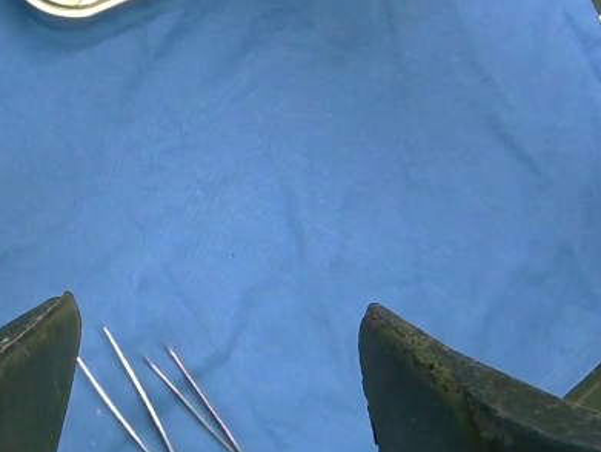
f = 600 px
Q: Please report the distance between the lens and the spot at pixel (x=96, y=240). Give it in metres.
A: 0.310 metres.
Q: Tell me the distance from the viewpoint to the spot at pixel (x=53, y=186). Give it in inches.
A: 11.8 inches.
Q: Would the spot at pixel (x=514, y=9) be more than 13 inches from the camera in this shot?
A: Yes.
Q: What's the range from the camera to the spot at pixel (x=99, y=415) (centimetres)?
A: 31.0 centimetres.
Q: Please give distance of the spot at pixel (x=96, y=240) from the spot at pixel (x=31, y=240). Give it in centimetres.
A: 3.3 centimetres.
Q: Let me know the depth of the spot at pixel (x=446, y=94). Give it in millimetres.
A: 412 millimetres.
